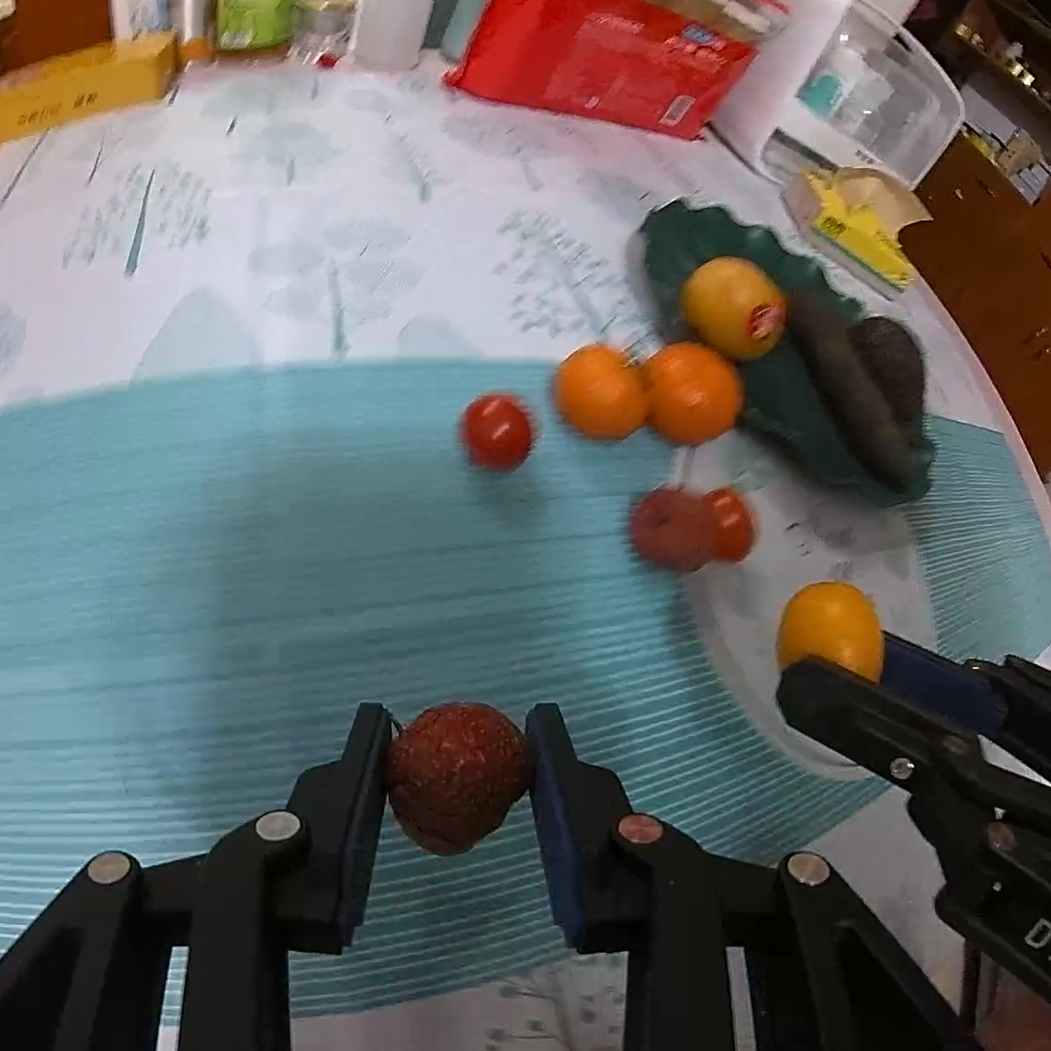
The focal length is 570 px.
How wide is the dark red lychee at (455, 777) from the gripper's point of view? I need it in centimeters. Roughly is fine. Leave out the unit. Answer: 3
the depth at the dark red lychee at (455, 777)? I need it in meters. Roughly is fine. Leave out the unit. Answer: 0.10
